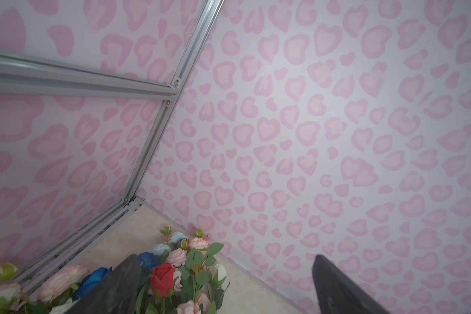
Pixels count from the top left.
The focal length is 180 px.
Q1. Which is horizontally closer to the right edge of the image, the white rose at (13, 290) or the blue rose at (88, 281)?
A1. the blue rose

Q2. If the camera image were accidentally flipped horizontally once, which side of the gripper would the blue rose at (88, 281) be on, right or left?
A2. right

